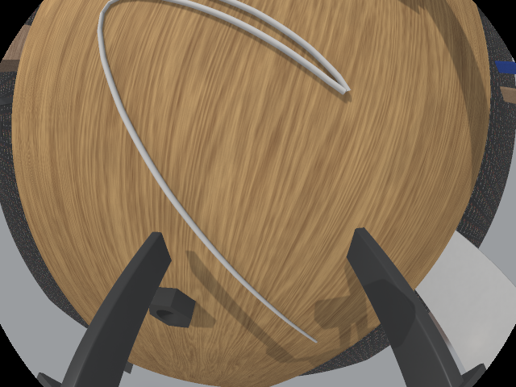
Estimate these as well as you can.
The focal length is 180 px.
In the wrist camera view, aligning the jaws with the nut takes a move of 0.068 metres to the left and 0.063 metres down.
In the end effector's own frame, reaching the spot at pixel (208, 2) takes a move of 0.027 metres to the left, 0.137 metres up and 0.017 metres forward.
Aiming the tool tip at the spot at pixel (215, 253) without moving forward requires 0.028 metres to the left and 0.014 metres down.
From the hand's current position, the spot at pixel (188, 107) is to the left.
The up/down offset of the spot at pixel (188, 107) from the tool axis, in the gripper's frame, is 0.073 metres up.
